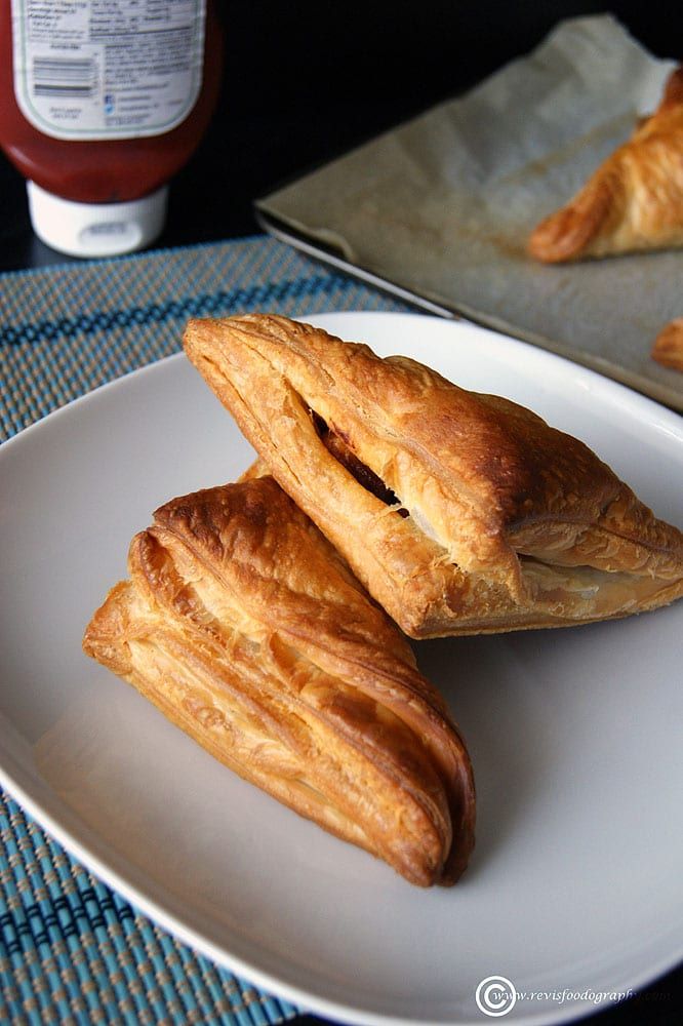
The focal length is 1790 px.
1. What is the Euclidean distance between the white bottle cap near (95,223) and the browned pastry crust near (289,674) in inches?
11.9 in
2. I'm trying to figure out if the browned pastry crust near (289,674) or the barcode on label near (63,77) is closer to the camera. Which?
the browned pastry crust
3. What's the camera's distance to the white bottle cap near (95,223) in inches?
29.3 in
4. How far is the barcode on label near (63,77) to the point at (583,618) in inches?
11.6 in
